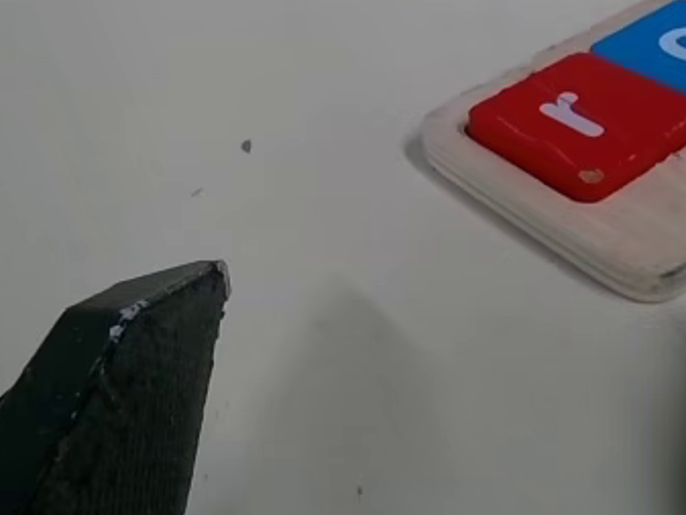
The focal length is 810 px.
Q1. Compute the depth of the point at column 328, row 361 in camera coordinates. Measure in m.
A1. 0.127

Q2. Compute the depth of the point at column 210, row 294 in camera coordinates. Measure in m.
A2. 0.100

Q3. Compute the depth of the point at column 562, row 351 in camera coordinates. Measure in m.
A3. 0.119

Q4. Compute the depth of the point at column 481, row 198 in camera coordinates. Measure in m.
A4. 0.151

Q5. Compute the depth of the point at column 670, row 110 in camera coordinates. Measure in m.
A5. 0.146

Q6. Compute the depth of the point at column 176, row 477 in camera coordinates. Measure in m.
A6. 0.087

